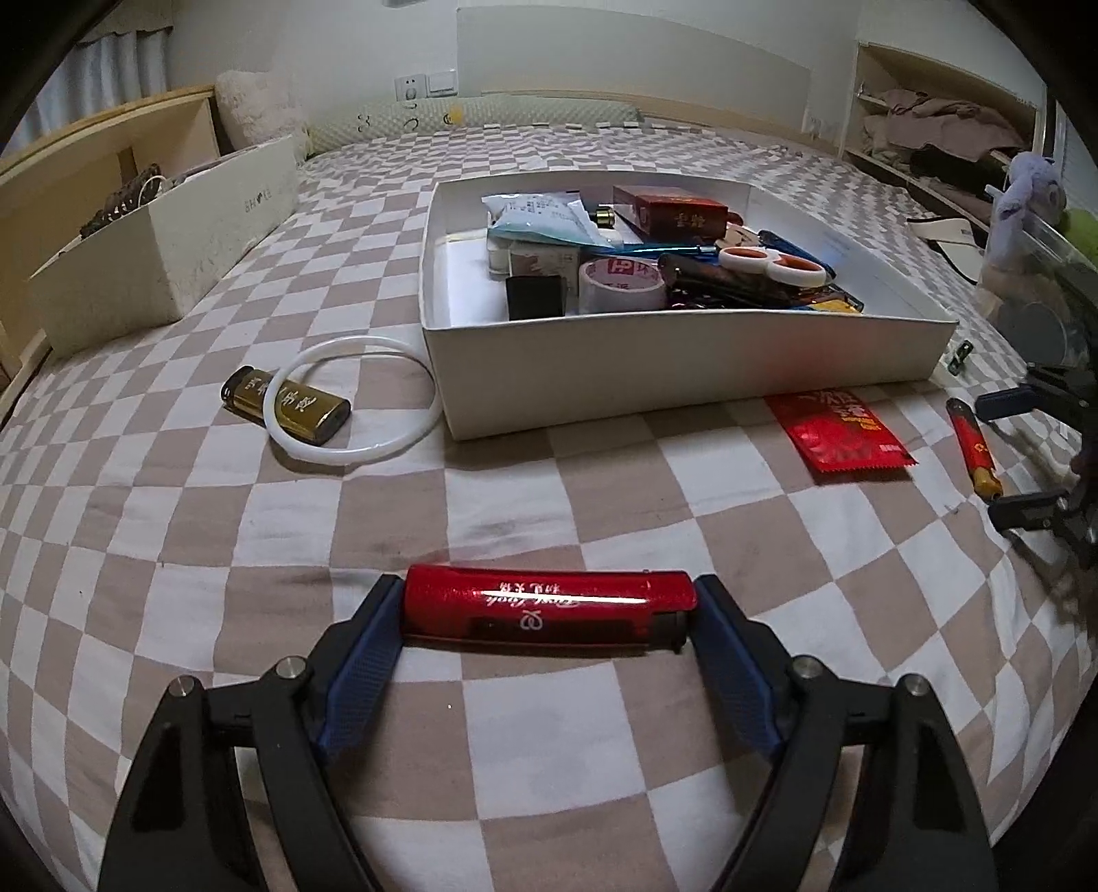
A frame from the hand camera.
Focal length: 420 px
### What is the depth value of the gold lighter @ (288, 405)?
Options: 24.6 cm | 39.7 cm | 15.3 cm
15.3 cm

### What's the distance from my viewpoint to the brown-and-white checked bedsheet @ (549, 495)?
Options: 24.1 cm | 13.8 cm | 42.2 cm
13.8 cm

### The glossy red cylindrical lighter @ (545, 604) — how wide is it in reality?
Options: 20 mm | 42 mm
20 mm

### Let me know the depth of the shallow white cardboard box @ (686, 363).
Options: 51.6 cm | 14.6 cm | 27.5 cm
14.6 cm

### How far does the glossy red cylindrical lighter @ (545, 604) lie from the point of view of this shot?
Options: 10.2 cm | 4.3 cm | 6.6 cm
10.2 cm

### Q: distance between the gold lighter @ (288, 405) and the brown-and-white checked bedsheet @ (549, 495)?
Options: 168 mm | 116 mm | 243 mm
116 mm

